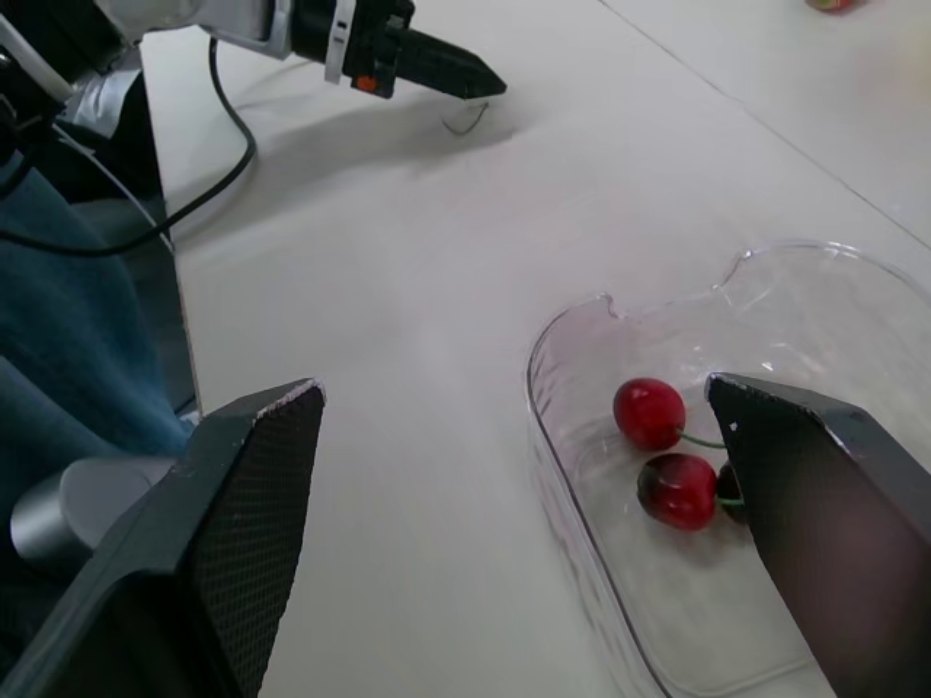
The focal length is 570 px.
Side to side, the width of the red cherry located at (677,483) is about 30mm.
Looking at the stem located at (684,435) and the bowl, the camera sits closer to the bowl.
